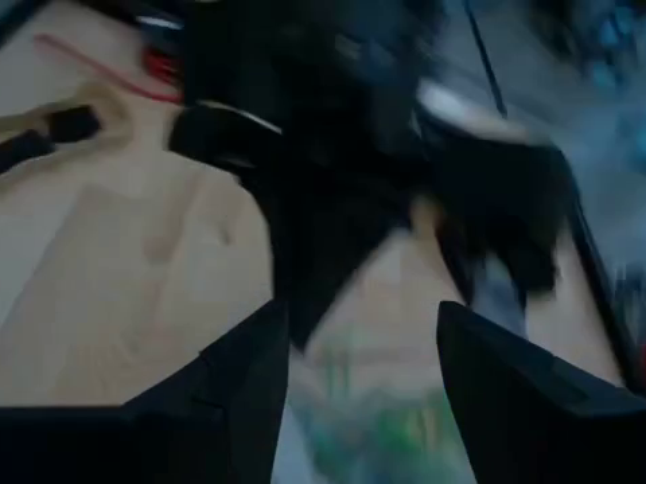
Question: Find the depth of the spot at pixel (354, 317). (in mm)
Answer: ~392 millimeters.

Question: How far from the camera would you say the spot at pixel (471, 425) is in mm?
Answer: ~85 millimeters.

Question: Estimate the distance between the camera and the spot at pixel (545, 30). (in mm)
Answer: ~3713 millimeters.

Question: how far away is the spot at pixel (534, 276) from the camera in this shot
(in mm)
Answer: ~507 millimeters.

